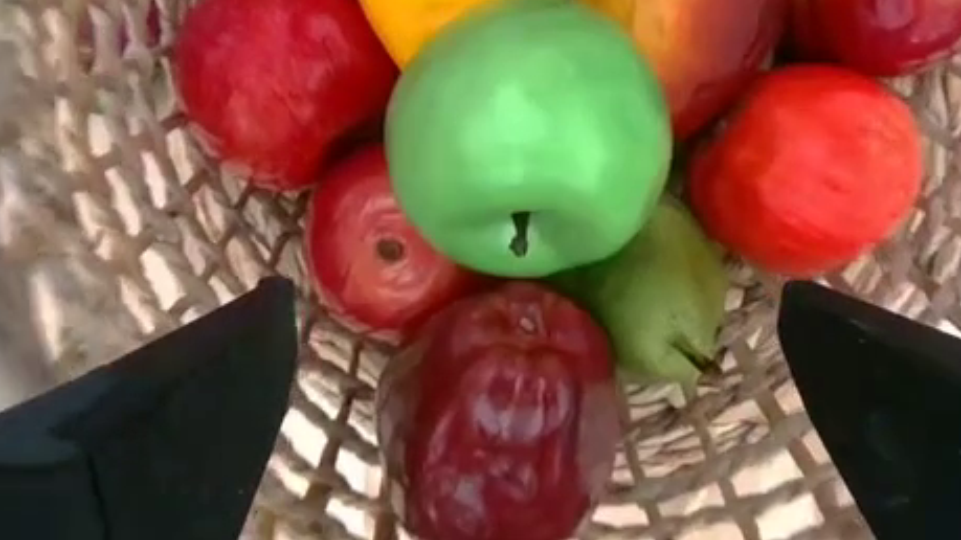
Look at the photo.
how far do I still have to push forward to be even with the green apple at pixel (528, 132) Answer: 7.2 cm
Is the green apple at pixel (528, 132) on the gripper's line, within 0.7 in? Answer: yes
